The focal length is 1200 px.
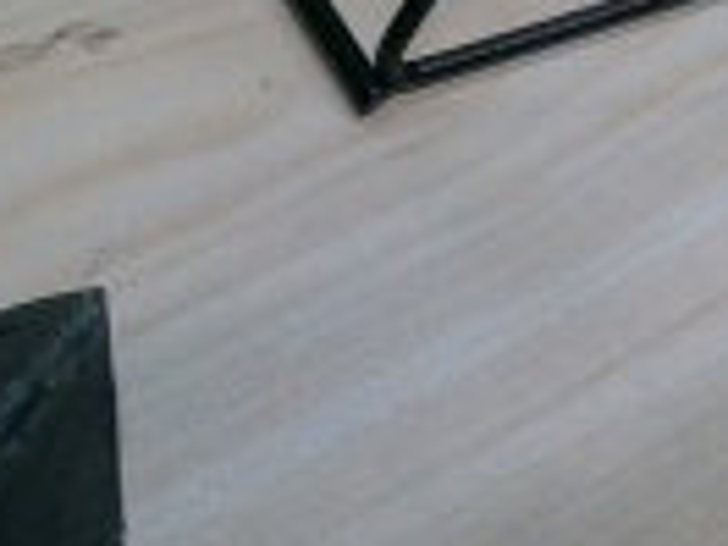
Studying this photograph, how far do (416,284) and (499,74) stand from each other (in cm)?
3.7

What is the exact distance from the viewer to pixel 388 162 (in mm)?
152

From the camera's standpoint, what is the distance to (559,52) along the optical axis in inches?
6.54

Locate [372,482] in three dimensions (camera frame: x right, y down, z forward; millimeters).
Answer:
(1, 23, 128)

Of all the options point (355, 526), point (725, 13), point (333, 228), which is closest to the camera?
point (355, 526)

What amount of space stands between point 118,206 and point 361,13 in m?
0.046

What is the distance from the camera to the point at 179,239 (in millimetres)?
143

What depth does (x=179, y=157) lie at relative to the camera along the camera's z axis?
150 millimetres

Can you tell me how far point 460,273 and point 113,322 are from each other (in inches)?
1.62

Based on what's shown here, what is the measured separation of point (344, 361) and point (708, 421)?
43 millimetres

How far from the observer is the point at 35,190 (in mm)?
145

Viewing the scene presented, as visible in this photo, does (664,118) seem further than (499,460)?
Yes

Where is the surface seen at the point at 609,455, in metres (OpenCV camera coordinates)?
(0.028, 0.020, 0.133)

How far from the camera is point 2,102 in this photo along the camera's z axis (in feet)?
0.497

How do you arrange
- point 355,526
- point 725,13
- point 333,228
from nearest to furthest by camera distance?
1. point 355,526
2. point 333,228
3. point 725,13

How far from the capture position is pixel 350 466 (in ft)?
0.424

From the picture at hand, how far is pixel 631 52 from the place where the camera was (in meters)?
0.167

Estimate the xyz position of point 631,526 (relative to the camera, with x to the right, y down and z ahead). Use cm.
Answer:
(2.9, 2.8, 12.8)

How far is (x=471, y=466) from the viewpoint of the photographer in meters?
0.131

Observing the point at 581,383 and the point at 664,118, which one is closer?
the point at 581,383

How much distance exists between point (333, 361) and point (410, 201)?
2.5cm

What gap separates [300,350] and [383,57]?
42 millimetres

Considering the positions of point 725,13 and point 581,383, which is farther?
point 725,13
